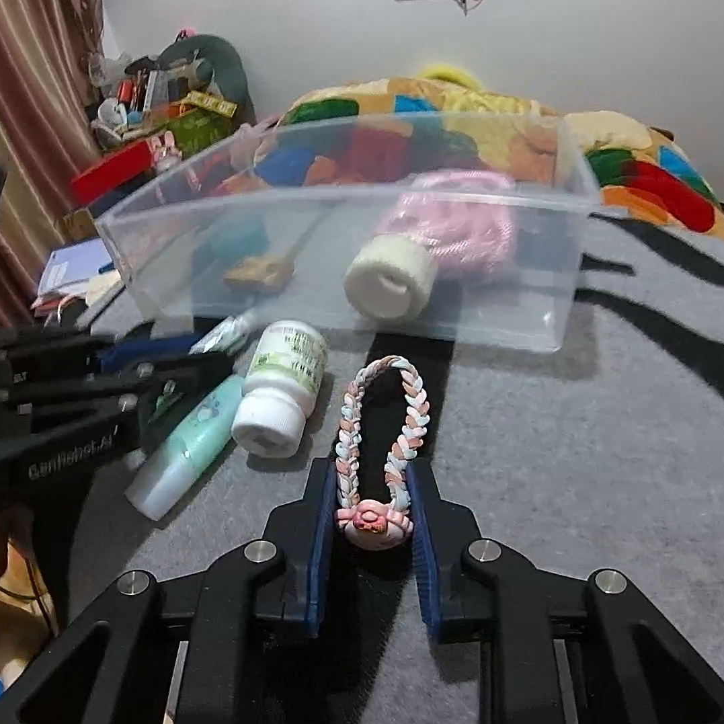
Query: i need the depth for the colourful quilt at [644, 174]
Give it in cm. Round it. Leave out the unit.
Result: 48
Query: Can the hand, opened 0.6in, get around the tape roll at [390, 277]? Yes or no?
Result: No.
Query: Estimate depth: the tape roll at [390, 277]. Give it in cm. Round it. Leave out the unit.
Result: 17
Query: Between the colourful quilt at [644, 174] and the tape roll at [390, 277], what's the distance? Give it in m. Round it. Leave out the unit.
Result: 0.58
